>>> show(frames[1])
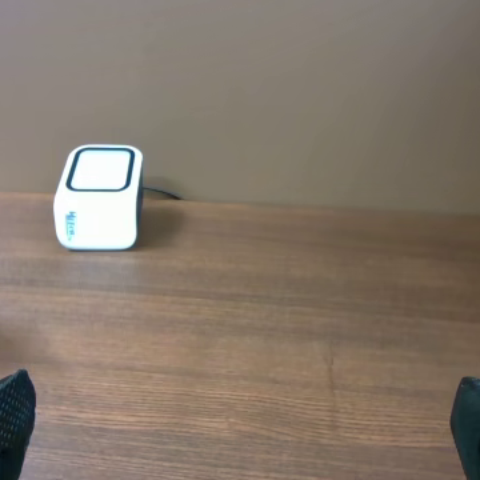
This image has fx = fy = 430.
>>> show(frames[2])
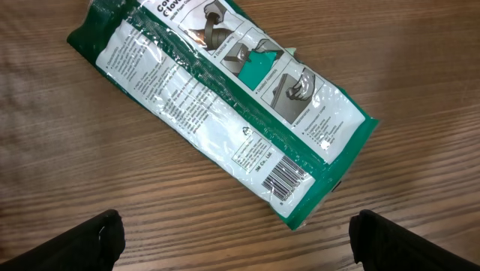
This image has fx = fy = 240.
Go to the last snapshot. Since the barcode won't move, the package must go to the right in the image to meet it.
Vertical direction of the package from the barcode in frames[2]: up
